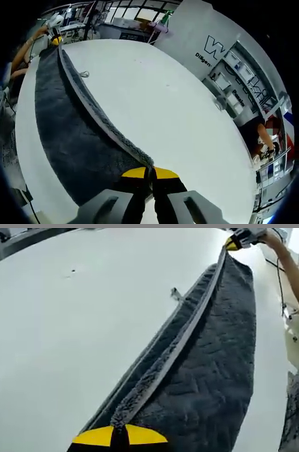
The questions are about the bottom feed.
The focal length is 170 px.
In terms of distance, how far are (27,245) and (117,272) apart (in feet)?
8.132

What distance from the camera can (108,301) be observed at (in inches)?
12.94

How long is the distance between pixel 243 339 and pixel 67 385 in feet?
1.018

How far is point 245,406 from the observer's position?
0.202 m

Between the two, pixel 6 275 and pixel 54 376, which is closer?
pixel 54 376

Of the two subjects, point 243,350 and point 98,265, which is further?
point 98,265

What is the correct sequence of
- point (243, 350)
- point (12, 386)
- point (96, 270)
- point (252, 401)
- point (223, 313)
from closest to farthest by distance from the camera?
point (12, 386) → point (252, 401) → point (243, 350) → point (223, 313) → point (96, 270)

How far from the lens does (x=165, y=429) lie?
16.9cm

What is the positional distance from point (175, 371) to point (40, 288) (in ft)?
1.242

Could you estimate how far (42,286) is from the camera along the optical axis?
0.361 m

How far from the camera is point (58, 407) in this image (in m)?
0.180

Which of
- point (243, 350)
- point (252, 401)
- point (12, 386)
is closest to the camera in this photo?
point (12, 386)

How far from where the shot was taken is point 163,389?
20.6cm

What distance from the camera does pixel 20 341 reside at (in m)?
0.238

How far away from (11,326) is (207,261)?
2.057 ft

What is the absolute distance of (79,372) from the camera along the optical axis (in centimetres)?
21.9

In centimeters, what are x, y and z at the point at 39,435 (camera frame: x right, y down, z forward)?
(-13.1, 11.7, 14.9)

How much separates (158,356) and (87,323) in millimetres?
138

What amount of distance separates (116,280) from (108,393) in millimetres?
282

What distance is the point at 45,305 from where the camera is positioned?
308 mm

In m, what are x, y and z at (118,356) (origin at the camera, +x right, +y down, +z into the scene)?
(-0.045, 0.025, 0.243)

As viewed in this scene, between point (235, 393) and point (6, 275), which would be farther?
point (6, 275)

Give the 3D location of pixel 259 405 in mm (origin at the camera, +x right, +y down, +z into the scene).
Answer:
(178, 98, 212)
